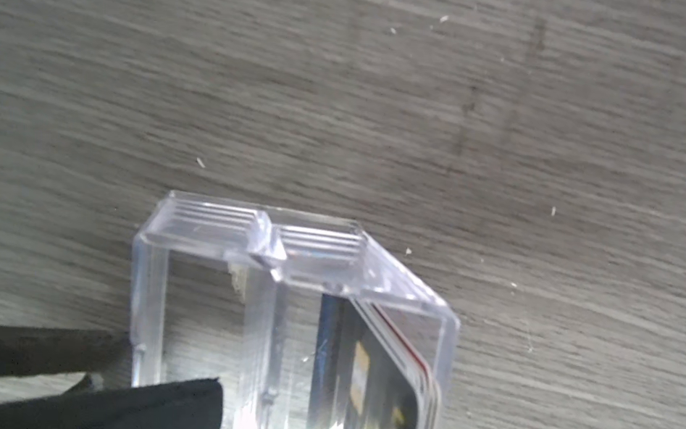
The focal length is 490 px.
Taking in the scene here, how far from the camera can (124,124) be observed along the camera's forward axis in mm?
151

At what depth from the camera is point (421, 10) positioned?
0.442ft

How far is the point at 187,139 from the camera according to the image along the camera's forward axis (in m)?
0.148

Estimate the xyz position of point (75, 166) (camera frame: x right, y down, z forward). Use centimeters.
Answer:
(-7.6, -1.3, 15.4)

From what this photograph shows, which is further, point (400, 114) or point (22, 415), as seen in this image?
point (400, 114)

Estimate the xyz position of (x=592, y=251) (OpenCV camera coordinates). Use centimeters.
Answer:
(7.3, 1.0, 13.5)

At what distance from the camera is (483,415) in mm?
146

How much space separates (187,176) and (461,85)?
8.3 cm

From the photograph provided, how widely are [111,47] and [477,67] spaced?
10.2 centimetres

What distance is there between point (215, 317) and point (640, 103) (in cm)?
13.6

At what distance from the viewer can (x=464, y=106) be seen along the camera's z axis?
136 millimetres

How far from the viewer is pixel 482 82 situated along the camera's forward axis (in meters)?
0.134

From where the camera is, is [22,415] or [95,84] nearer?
[22,415]

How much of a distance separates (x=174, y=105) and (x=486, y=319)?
4.24 inches

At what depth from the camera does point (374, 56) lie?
138 millimetres

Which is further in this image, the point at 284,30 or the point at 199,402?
the point at 284,30

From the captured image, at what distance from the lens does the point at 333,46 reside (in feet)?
0.457

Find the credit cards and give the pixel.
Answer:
(387, 401)
